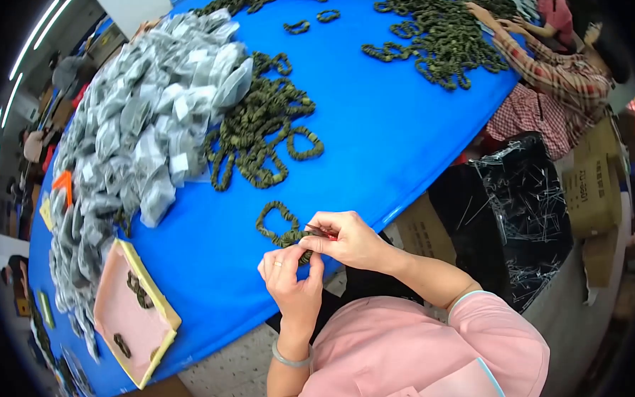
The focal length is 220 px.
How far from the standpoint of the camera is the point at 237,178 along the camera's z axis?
39.1cm

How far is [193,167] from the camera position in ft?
1.241

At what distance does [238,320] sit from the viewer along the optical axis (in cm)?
34.1

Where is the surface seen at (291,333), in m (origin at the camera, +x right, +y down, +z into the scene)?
(-0.038, 0.196, 0.271)

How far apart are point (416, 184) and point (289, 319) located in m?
0.313

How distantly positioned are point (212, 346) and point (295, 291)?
0.876ft

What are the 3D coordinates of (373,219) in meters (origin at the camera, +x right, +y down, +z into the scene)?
(0.096, 0.036, 0.367)

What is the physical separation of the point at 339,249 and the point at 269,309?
190 mm

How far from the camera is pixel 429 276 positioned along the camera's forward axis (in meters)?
0.274

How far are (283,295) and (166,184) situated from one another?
0.312m

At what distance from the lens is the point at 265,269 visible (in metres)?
0.293

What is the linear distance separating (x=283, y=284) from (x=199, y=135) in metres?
0.328

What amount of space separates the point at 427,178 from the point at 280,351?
399 mm

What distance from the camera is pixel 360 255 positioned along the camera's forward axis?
10.46 inches

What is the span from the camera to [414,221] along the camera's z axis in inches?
32.48

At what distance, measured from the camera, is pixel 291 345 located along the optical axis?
0.899 ft

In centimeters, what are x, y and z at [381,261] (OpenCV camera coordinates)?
(8.3, 8.1, 26.7)

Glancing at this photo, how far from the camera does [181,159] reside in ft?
1.229
